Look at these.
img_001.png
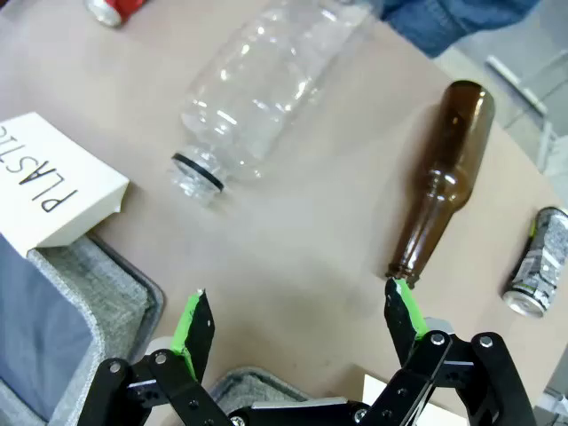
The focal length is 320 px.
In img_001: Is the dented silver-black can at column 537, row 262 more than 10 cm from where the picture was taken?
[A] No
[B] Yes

[B] Yes

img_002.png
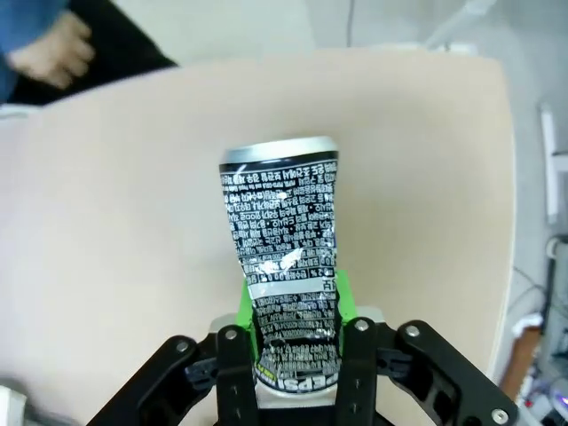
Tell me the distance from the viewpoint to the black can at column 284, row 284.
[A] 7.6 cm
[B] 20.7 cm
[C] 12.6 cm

[C] 12.6 cm

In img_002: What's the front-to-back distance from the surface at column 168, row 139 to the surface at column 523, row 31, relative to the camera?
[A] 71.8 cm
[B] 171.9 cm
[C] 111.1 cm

[A] 71.8 cm

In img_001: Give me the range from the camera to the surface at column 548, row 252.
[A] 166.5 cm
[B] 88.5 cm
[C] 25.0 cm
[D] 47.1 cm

[C] 25.0 cm

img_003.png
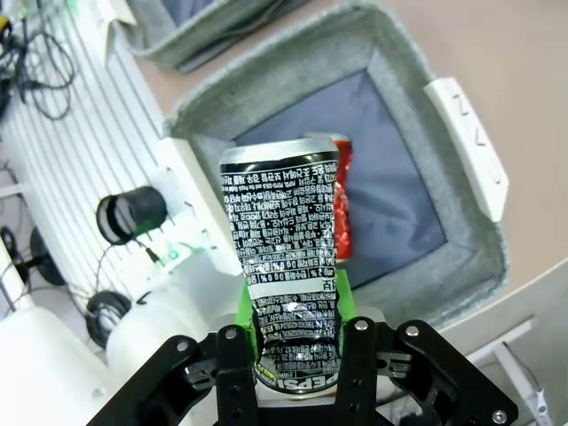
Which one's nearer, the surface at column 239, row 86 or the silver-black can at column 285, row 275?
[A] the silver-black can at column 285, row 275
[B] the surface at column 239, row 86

[A] the silver-black can at column 285, row 275

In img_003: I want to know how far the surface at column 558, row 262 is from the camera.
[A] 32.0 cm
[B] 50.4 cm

[A] 32.0 cm

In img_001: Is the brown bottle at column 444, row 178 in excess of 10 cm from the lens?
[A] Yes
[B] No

[A] Yes

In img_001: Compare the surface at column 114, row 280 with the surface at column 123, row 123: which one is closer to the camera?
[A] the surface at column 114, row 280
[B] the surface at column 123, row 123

[A] the surface at column 114, row 280

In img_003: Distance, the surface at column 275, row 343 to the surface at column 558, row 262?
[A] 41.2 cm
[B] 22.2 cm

[A] 41.2 cm

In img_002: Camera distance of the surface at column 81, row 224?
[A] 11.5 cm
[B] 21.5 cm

[B] 21.5 cm

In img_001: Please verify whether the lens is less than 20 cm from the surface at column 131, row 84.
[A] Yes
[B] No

[B] No

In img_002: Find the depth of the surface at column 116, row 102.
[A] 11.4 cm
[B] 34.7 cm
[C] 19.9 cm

[C] 19.9 cm

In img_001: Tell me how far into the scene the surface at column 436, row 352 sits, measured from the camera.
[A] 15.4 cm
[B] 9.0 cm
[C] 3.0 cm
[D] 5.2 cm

[B] 9.0 cm

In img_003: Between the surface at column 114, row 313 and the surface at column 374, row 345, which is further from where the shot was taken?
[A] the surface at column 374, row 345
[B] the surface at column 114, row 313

[B] the surface at column 114, row 313

